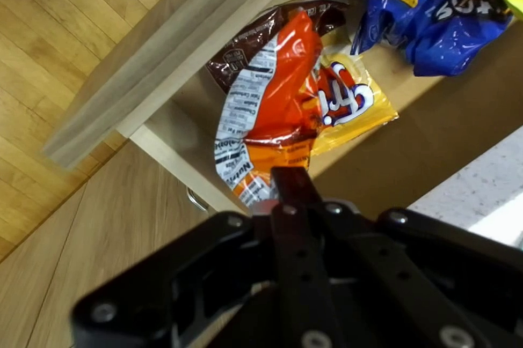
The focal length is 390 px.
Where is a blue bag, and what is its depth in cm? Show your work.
Pixel: (440, 21)
Edges: (360, 19), (513, 19)
Size in the image = 513 - 360 = 153 px
Physical size ≈ 9.2 cm
Distance from the camera = focal length × physical size / size in the image = 390 × 9.2 / 153 = 23.5 cm
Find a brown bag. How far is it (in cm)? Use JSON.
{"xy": [242, 52], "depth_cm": 28.5}
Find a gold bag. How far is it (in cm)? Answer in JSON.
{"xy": [346, 95], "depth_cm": 29.1}
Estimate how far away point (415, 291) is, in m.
0.083
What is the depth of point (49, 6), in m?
0.907
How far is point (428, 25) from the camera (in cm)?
26.1
